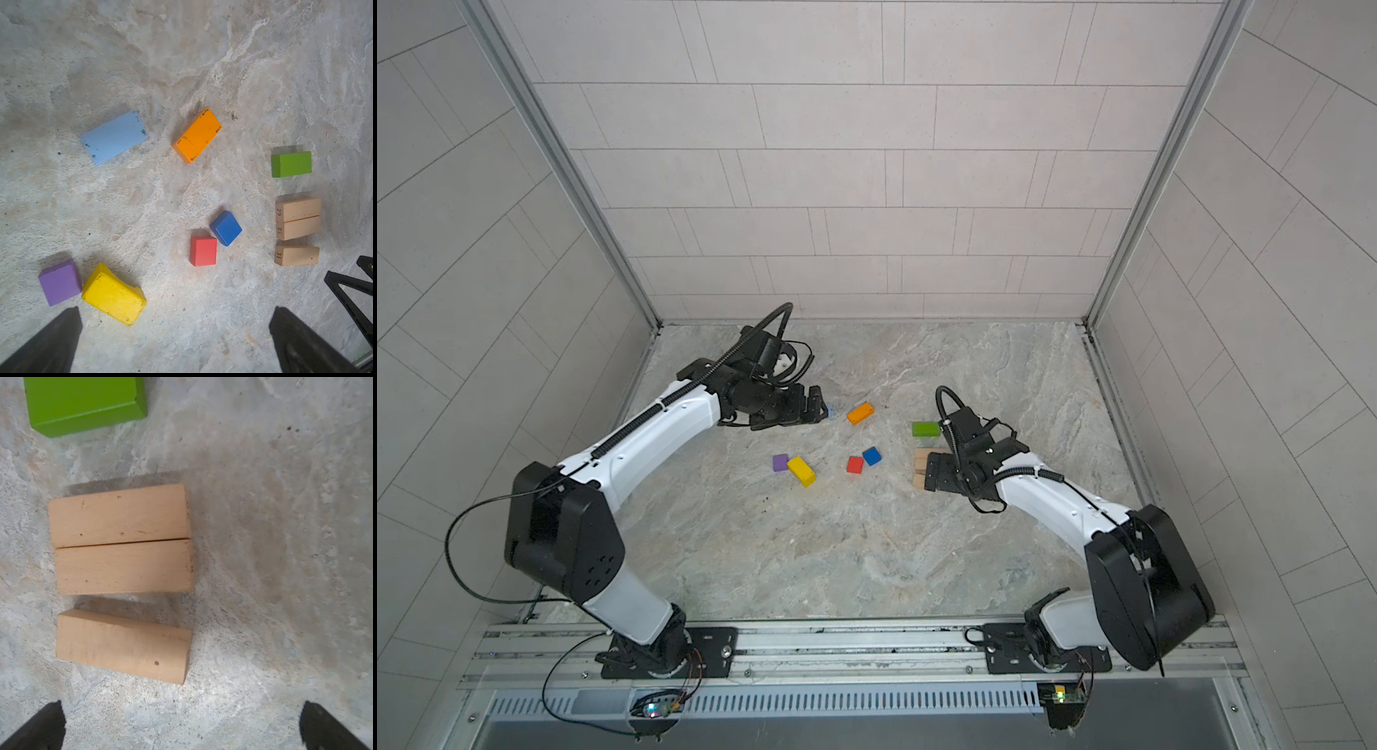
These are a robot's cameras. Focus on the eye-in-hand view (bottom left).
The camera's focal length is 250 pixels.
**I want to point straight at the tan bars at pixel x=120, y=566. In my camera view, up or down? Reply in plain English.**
Go up.

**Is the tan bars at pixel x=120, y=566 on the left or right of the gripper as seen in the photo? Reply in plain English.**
Left, that's it.

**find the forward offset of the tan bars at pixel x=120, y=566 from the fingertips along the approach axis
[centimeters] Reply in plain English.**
Something like 5.7 cm.

